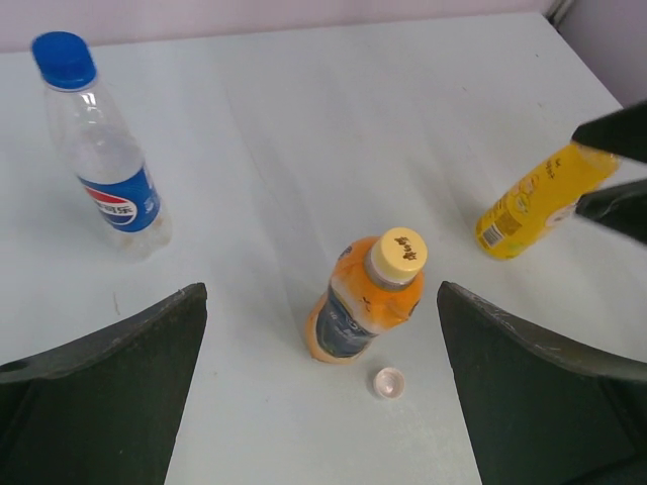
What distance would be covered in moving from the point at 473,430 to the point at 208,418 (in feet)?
1.02

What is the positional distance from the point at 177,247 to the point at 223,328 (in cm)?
10.7

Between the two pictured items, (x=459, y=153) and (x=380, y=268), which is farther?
(x=459, y=153)

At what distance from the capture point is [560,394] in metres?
0.07

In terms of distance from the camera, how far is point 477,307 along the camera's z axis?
0.12 metres

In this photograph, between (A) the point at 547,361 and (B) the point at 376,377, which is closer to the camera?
(A) the point at 547,361

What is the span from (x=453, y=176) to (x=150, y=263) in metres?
0.41

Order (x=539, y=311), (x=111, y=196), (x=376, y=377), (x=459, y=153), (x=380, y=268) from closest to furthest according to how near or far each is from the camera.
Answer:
(x=380, y=268)
(x=111, y=196)
(x=376, y=377)
(x=539, y=311)
(x=459, y=153)

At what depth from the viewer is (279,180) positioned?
49.8cm

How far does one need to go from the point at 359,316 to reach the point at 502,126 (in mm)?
496

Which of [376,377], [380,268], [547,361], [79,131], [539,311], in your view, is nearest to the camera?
[547,361]

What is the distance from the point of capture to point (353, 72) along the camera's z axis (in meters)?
0.61

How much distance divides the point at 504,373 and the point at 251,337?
337mm

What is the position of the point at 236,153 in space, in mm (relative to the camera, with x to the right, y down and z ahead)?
(-117, -119, 506)

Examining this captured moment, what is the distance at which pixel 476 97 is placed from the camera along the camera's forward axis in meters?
0.64

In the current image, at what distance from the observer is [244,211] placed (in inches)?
18.47

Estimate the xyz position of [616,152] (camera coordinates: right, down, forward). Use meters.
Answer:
(0.195, -0.063, 0.264)

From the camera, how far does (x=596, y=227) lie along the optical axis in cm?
55.7

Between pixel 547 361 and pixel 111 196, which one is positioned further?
pixel 111 196

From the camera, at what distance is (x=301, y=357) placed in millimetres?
404

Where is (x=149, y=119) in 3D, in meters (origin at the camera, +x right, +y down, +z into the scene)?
(-0.230, -0.162, 0.506)

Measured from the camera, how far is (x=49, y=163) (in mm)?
454

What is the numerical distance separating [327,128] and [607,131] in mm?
357
